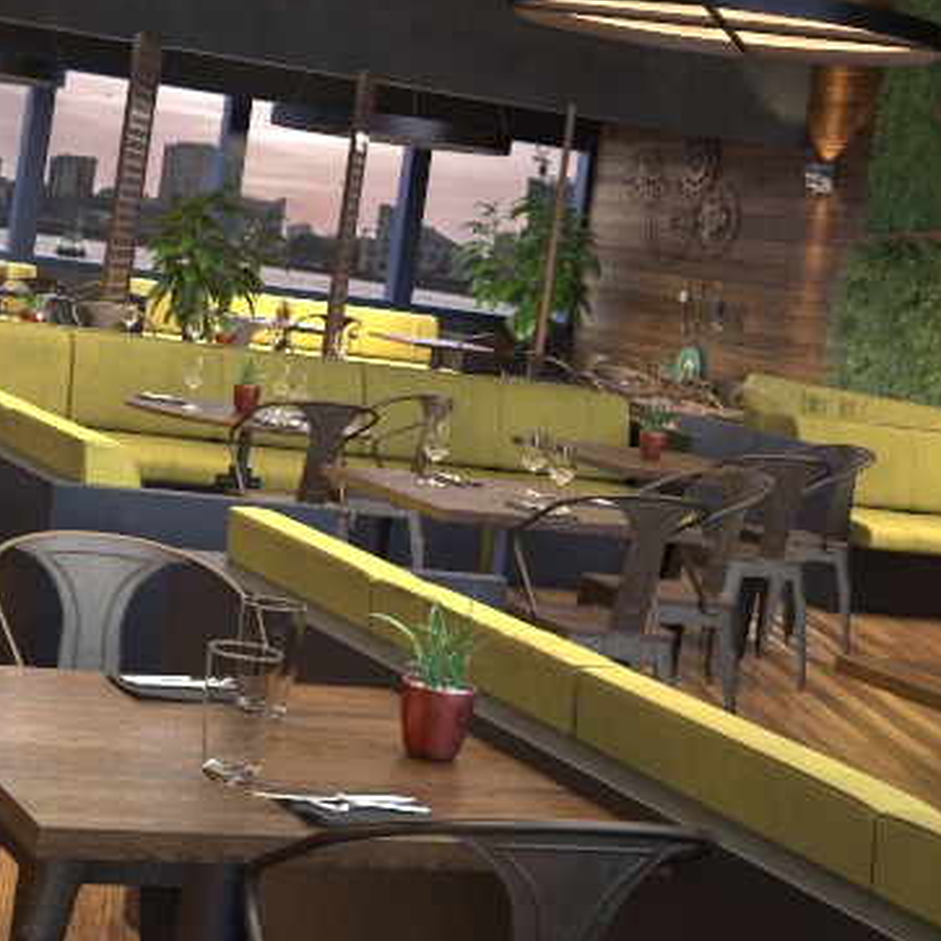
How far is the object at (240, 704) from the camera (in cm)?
313.5
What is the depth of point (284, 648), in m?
3.505
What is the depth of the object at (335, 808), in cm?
305.2
